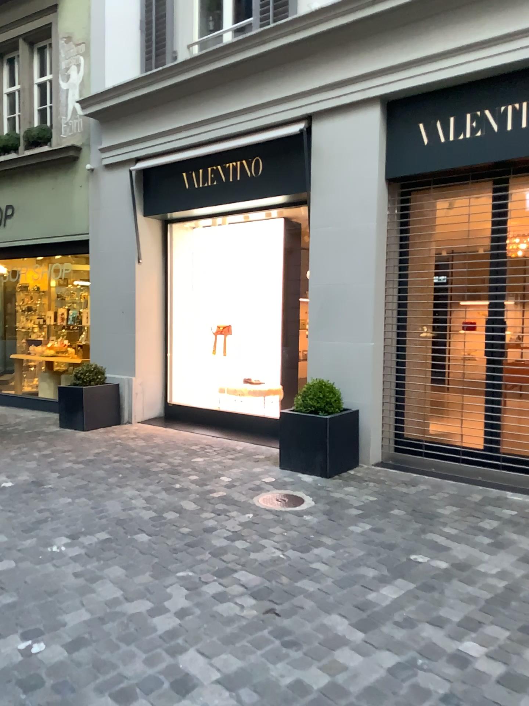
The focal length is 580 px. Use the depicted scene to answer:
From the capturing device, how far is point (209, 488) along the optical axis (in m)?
4.40

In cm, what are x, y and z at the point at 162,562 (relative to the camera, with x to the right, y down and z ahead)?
(-53, 115, 308)

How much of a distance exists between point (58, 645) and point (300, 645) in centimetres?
97

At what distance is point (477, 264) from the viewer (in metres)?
4.69

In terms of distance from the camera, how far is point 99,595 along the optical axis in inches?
107

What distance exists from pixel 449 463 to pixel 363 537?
1.68m

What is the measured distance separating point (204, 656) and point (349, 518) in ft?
5.52

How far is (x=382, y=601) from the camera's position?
266 centimetres

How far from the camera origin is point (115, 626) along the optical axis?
2.46 meters

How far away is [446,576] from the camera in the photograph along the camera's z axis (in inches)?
114

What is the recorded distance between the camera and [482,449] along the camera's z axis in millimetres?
4727

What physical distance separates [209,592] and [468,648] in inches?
45.3

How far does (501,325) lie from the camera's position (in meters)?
4.52

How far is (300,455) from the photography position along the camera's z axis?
4.88 meters

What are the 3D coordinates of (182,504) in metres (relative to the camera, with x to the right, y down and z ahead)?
(-0.56, 1.10, 4.02)

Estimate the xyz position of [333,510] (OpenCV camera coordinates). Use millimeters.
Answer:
(468, 1100, 3895)
